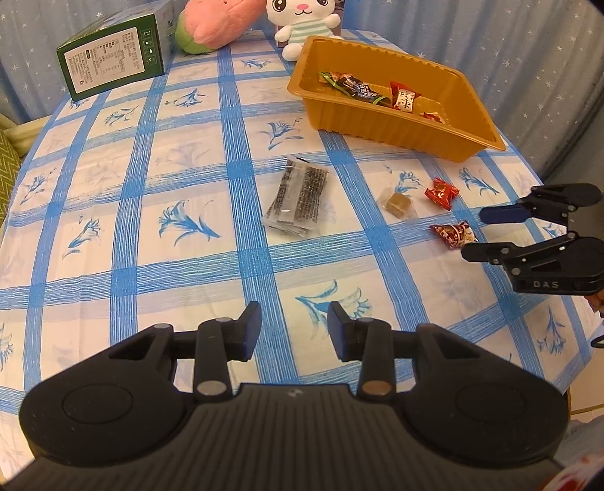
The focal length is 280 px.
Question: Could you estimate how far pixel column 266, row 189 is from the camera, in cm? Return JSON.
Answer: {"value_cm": 27.8}

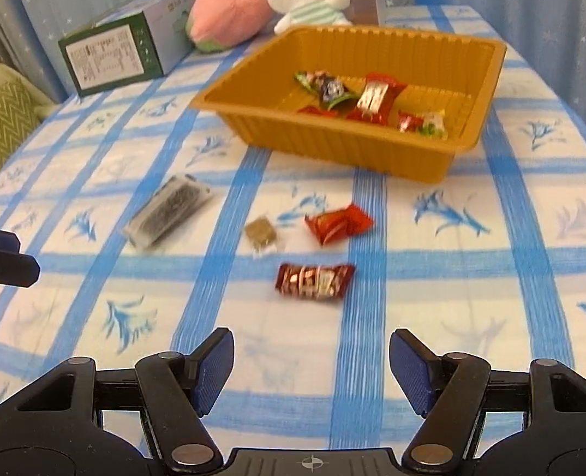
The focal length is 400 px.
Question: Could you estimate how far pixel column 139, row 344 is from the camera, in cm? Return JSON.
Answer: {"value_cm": 27.8}

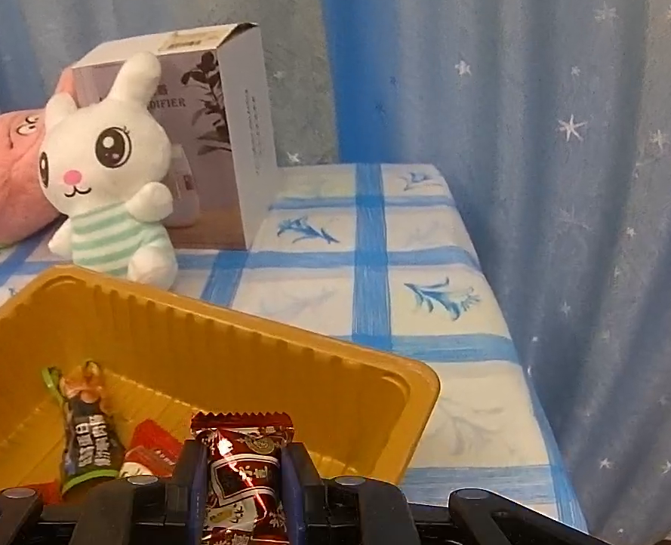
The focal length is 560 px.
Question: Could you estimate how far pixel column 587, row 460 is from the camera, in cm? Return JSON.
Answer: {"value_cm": 79.5}

